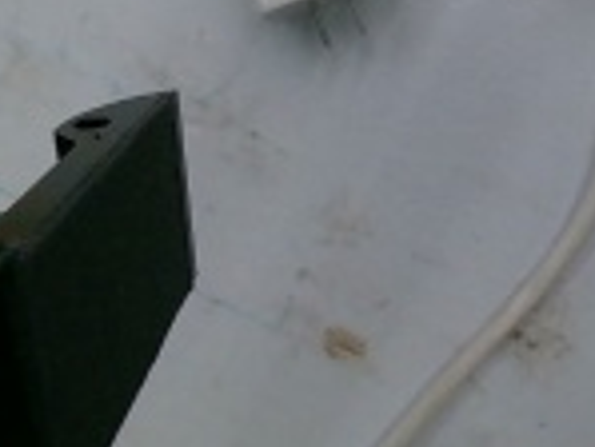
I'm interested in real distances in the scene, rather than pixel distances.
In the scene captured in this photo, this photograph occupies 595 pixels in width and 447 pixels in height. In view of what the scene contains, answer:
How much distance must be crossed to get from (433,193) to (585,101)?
6.0 cm

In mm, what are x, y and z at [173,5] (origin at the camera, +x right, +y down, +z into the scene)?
(-43, -78, 312)

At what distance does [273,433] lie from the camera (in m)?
0.322

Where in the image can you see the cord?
(541,277)

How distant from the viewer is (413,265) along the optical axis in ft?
0.990

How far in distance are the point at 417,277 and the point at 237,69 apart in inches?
3.80

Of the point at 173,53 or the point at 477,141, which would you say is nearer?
the point at 477,141

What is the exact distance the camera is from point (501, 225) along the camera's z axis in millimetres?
292

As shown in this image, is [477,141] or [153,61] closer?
[477,141]

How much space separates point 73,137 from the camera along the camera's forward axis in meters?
0.100

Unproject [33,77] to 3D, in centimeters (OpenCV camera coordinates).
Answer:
(-9.5, -5.4, 32.9)

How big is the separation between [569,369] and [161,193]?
8.73 inches

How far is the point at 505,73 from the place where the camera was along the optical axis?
0.286 m

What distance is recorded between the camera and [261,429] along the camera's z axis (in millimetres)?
323

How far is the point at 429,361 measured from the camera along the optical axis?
30.4cm

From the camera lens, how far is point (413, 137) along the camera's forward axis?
11.66 inches

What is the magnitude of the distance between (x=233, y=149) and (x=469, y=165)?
3.29 inches
